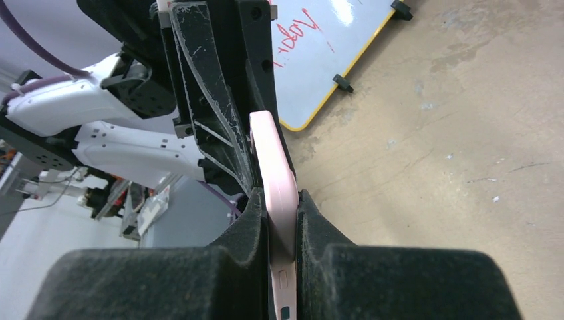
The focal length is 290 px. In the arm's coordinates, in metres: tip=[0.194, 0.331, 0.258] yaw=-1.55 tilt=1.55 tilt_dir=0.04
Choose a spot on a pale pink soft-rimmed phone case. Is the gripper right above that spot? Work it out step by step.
Pale pink soft-rimmed phone case: pixel (273, 153)
Going straight down, the gripper lands at: (453, 284)
Gap right in the image ≈ 0.018 m (as if seen from straight overhead; perspective puts the point's pixel left of the landing spot)
Gap up in the image ≈ 0.002 m
Image right, in the arm's axes = (cos(yaw), sin(yaw)) = (cos(-1.55), sin(-1.55)) = (0.021, -1.000)
Image up, in the arm's axes = (-sin(yaw), cos(yaw)) = (1.000, 0.021)
Move = gap right × image right + gap up × image up = 0.018 × (0.021, -1.000) + 0.002 × (1.000, 0.021) = (0.002, -0.018) m
New position = tip + move = (0.194, 0.331) + (0.002, -0.018) = (0.196, 0.313) m
Length of the move = √(0.002² + (-0.018)²) = 0.018 m
Lined up (within 0.02 m)? 0.018 < 0.02, so yes
